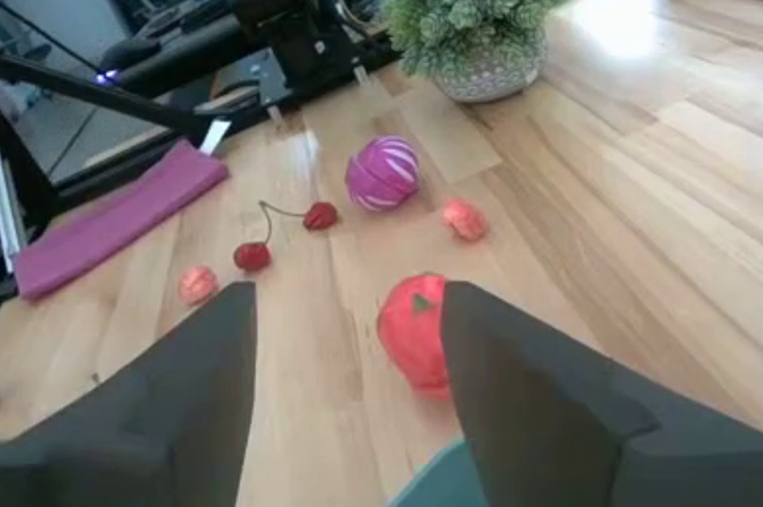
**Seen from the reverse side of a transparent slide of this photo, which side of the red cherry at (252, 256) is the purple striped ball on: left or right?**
Left

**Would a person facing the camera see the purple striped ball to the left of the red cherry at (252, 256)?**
Yes

